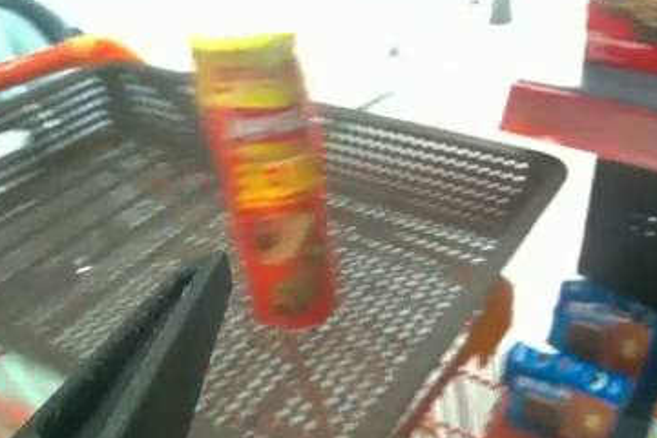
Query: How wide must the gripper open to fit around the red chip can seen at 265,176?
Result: roughly 6 centimeters
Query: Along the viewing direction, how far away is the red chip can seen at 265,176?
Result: roughly 35 centimeters
